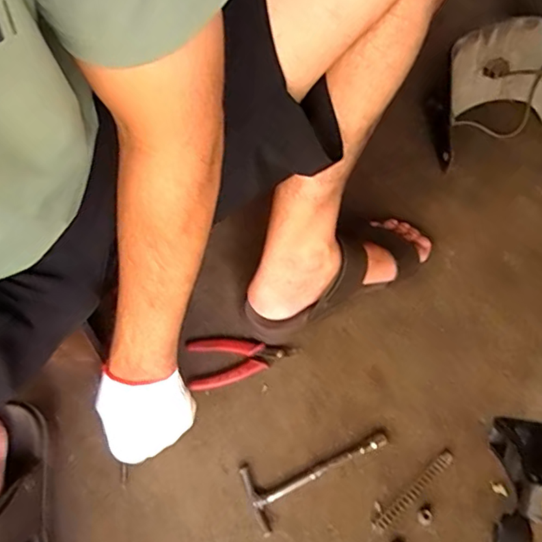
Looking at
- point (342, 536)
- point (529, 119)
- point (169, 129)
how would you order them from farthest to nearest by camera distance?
point (529, 119) > point (342, 536) > point (169, 129)

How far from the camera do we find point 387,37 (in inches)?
15.30

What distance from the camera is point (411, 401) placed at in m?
0.591

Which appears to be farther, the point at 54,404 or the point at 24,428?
the point at 54,404

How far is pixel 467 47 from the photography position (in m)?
0.723

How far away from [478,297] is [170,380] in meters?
0.404

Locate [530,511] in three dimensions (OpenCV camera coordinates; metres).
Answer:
(0.147, 0.137, 0.298)

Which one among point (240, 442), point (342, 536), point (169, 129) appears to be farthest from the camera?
point (240, 442)

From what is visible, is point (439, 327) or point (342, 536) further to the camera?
point (439, 327)

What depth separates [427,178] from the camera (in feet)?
2.629

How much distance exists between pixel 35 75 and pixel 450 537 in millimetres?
527

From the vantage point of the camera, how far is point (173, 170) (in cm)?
32.9

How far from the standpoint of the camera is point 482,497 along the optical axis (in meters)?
0.534

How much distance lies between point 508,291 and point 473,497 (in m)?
0.269

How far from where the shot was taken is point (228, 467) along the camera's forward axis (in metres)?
0.556

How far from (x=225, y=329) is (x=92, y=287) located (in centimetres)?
23.9

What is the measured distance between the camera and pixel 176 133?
31.2 cm

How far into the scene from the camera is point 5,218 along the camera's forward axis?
10.56 inches

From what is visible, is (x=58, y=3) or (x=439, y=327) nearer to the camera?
(x=58, y=3)

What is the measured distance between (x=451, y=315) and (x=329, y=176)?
0.282 m

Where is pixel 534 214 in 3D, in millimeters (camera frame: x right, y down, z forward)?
(376, -81, 749)

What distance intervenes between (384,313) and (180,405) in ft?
0.924

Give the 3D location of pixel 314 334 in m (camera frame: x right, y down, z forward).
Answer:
(0.053, 0.079, 0.650)
